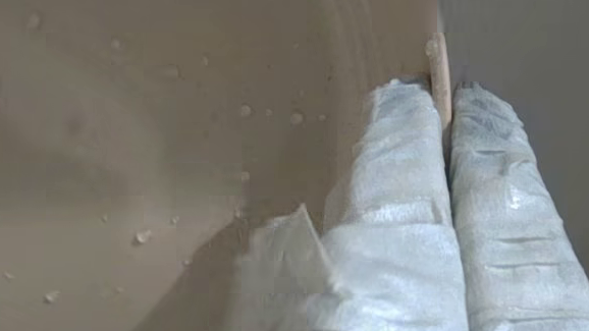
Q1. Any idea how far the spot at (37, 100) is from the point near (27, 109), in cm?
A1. 0.4 cm.

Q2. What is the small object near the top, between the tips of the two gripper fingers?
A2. It is a thin, light tan piece that looks like a small stick.

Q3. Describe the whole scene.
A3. Two gripper fingers covered in wrinkled, whitish wrapping reach in from the lower right, with a thin tan piece between their tips. To the left is a smooth brown surface dotted with small pale specks or drops. A plain grey area fills the upper right.

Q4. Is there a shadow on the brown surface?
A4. Yes, there is.

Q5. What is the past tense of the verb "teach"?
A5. The past tense of "teach" is "taught".

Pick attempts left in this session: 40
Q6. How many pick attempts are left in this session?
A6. 40 pick attempts

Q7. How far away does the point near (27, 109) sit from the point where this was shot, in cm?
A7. 18.5 cm.

